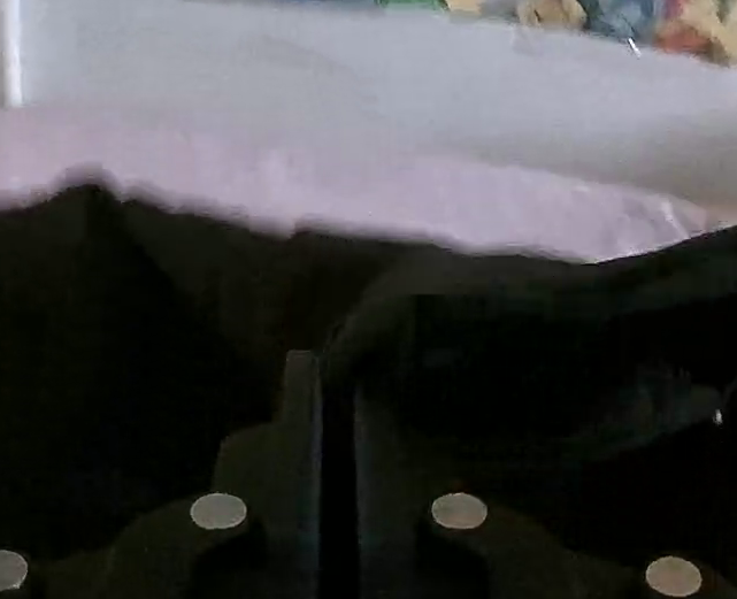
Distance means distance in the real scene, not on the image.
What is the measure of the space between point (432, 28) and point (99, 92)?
20.8 centimetres

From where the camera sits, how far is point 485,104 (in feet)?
1.446

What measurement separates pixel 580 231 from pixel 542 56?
0.120 meters

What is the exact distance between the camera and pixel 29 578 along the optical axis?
0.070 m

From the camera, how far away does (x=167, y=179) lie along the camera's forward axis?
32.2 cm

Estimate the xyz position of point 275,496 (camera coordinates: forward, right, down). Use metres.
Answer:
(0.086, -0.011, 0.025)

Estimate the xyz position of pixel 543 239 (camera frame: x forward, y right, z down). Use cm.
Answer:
(38.1, 9.7, -3.1)

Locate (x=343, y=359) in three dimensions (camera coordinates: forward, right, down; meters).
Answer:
(0.117, -0.004, 0.010)

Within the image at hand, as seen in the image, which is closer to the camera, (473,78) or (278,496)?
(278,496)

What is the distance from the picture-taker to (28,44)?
1.190 feet

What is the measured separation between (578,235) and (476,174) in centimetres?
7.0

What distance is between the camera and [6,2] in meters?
0.341

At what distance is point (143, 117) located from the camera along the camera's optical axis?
355 millimetres

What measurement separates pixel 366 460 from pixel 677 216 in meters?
0.399

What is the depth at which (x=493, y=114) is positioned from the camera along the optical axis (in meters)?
0.447

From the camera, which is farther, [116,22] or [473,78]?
[473,78]

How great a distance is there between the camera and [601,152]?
1.575 ft

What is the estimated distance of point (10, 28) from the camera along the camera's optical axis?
1.157ft

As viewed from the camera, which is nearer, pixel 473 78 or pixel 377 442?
pixel 377 442

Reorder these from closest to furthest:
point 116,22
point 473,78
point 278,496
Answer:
1. point 278,496
2. point 116,22
3. point 473,78

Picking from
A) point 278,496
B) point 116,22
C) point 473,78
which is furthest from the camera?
point 473,78

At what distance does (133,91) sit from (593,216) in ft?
0.948
